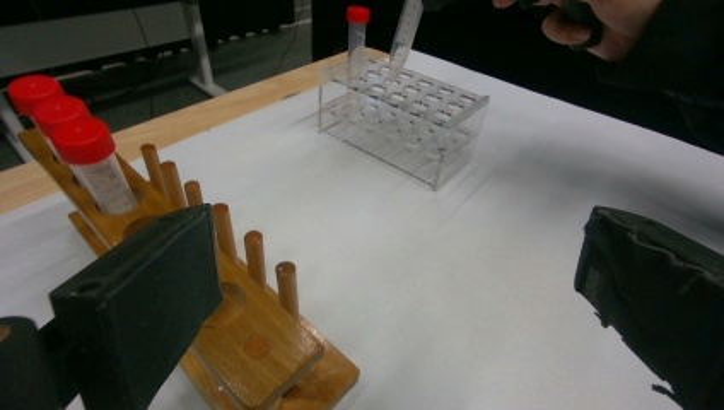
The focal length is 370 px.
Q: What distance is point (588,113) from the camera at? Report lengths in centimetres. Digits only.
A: 51.1
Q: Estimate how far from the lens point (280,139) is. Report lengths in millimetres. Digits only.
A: 407
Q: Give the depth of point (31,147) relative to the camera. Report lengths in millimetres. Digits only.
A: 223
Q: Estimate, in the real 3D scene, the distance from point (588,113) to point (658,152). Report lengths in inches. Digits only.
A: 4.1
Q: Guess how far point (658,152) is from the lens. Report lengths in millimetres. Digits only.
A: 442
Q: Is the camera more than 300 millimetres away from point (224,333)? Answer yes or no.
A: no
